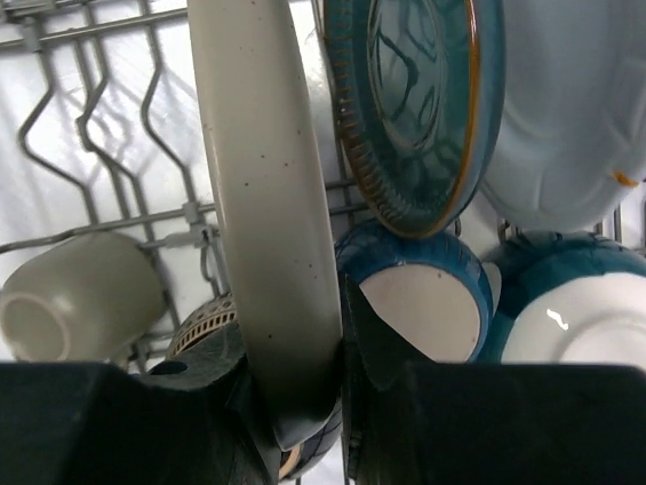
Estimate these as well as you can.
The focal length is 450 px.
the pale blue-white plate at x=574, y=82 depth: 6.0 in
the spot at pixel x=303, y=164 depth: 3.0 in
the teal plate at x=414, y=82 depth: 6.6 in
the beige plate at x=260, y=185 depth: 2.9 in
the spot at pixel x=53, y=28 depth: 9.0 in
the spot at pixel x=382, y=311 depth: 7.8 in
